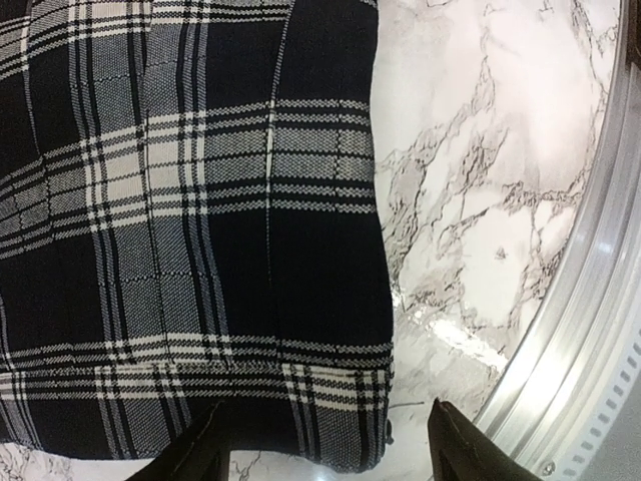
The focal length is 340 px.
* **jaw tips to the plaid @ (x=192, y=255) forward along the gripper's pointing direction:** 1.7 inches
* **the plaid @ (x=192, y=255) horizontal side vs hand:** left
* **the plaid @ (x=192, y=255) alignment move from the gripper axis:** 2.0 inches left and 1.4 inches up
